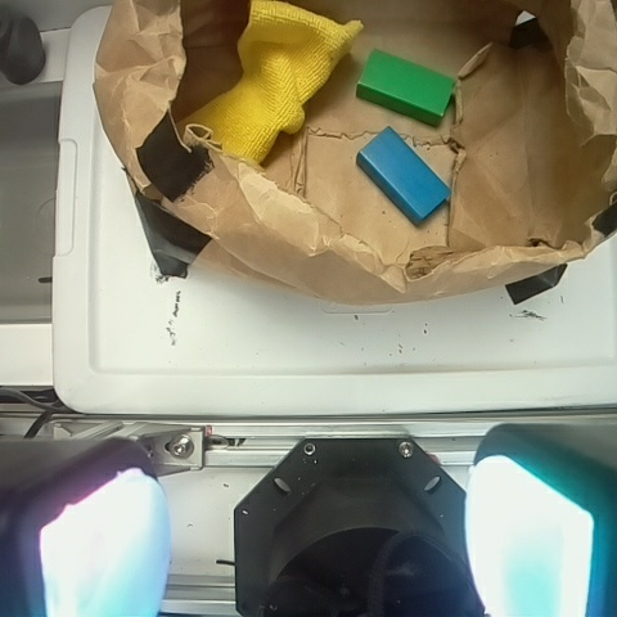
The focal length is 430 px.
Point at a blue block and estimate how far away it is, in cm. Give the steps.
Pixel: (405, 174)
Edge pixels: (370, 141), (435, 210)
Apparent size = sqrt((435 - 370)^2 + (210 - 141)^2) = 95 px
Actual size ≈ 6.2 cm
Distance from the camera = focal length * actual size / apparent size = 430 * 6.2 / 95 = 28.1 cm
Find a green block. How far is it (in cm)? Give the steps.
Pixel: (408, 86)
Edge pixels: (361, 72), (449, 103)
Apparent size = sqrt((449 - 361)^2 + (103 - 72)^2) = 93 px
Actual size ≈ 6.2 cm
Distance from the camera = focal length * actual size / apparent size = 430 * 6.2 / 93 = 28.7 cm
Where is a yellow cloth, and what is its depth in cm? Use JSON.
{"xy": [277, 77], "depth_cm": 25.3}
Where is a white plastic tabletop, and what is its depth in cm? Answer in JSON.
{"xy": [360, 348], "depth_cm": 27.8}
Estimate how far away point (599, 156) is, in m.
0.19
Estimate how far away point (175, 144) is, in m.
0.16
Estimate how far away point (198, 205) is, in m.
0.17
